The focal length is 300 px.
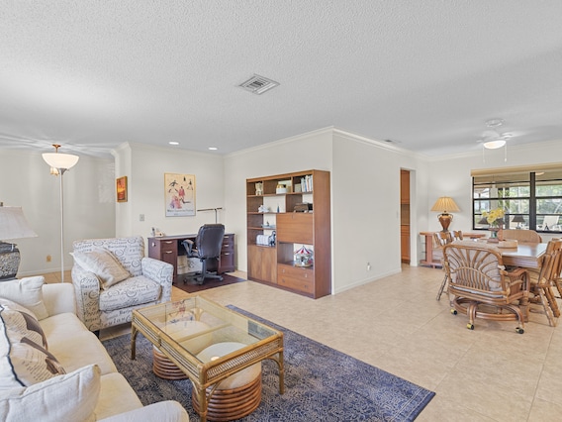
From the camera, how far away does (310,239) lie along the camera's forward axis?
4.22 metres

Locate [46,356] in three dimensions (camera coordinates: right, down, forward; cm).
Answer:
(-95, 58, 116)

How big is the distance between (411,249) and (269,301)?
384 cm

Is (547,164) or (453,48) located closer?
(453,48)

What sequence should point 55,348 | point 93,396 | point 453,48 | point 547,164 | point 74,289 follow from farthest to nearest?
point 547,164, point 74,289, point 453,48, point 55,348, point 93,396

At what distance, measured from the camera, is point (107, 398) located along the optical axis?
1252mm

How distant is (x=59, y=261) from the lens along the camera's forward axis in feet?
19.4

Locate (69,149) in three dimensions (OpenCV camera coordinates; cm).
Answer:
(-388, -114, 531)

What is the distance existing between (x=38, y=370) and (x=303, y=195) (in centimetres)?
399

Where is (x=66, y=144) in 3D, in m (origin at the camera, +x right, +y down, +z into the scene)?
(-3.66, -1.14, 4.94)

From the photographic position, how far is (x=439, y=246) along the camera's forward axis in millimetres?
3921

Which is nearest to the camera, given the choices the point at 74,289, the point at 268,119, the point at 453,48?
the point at 453,48

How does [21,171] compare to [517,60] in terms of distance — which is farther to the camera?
[21,171]

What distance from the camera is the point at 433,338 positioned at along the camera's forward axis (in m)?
2.93

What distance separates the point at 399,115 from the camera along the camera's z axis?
12.2 ft

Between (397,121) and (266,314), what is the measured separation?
9.71 ft

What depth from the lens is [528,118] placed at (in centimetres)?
391

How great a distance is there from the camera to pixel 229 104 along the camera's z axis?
323cm

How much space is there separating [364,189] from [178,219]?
3.39m

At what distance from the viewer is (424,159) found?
258 inches

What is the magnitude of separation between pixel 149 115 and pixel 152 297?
2.11m

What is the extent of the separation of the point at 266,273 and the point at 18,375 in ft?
13.2
